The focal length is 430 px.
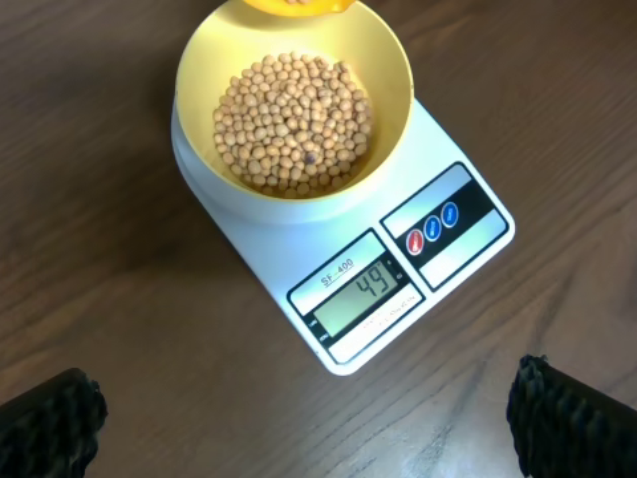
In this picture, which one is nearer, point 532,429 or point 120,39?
point 532,429

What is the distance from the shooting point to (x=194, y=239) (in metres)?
0.28

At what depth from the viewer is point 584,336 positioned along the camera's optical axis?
0.28m

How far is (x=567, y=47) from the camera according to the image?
0.33m

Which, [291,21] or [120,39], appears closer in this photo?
[291,21]

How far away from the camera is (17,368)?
0.851ft

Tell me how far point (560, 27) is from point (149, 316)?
364 millimetres

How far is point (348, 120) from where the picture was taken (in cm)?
25.3

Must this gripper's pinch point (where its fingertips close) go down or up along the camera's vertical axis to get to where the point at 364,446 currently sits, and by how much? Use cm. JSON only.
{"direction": "down", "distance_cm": 9.2}

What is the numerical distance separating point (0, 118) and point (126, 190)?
0.11 metres

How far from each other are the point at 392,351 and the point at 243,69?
0.639 ft

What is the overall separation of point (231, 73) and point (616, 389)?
0.31 meters

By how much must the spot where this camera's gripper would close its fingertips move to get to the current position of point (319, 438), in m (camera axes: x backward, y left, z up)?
(-0.166, -0.004, -0.087)

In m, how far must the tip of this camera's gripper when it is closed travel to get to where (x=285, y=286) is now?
0.16

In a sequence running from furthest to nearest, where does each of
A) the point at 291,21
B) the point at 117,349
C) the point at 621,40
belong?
the point at 621,40 > the point at 117,349 > the point at 291,21

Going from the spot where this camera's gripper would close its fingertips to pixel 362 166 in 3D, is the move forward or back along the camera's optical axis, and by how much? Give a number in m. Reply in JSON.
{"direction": "forward", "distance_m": 0.150}

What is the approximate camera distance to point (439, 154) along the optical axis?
0.28 metres

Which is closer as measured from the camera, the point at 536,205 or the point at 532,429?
the point at 532,429

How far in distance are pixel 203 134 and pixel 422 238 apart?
0.14m

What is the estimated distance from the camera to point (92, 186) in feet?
0.94

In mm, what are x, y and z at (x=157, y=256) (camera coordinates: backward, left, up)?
(-278, 105, -12)

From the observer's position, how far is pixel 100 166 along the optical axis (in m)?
0.29

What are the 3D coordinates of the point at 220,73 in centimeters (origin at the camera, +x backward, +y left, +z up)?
(-24.0, 5.5, 9.3)

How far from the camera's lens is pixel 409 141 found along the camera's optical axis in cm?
28.0

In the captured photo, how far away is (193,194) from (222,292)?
69 millimetres

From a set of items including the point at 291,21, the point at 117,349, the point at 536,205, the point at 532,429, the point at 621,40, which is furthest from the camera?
the point at 621,40

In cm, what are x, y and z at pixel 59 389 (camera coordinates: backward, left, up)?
(-8.0, 5.0, -2.9)
